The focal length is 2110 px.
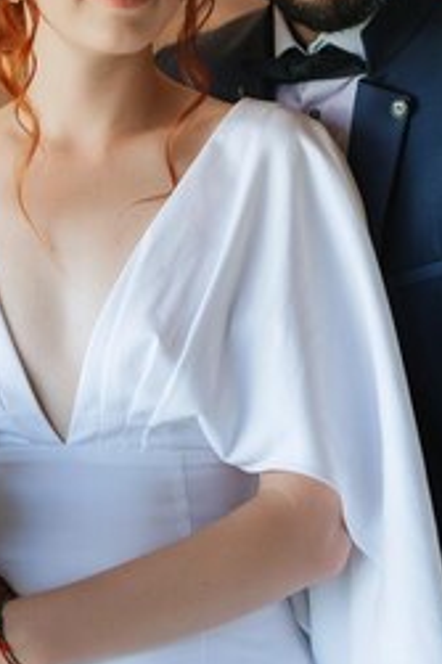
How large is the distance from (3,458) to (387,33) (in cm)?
52

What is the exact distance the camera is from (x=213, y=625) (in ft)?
5.74

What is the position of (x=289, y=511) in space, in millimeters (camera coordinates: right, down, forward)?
(57, 150, 1765)

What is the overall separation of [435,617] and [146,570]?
246 mm

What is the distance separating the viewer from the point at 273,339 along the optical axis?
5.89 feet

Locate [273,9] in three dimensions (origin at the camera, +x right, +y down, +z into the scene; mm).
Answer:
(52, -314, 2059)

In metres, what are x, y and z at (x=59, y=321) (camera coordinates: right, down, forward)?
(-0.14, -0.01, 1.84)

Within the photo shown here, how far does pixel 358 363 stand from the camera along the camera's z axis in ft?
5.92

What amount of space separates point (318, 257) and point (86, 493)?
11.3 inches

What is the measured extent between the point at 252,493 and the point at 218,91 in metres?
0.44

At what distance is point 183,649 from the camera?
179 centimetres

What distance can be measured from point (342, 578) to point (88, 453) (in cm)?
25

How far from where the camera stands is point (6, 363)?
6.00 ft

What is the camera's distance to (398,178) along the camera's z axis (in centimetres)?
187

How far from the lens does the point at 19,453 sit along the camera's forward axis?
6.10 feet

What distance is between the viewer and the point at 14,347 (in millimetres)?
1828

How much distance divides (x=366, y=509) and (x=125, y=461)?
0.70 feet

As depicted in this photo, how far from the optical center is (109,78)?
1.88 metres
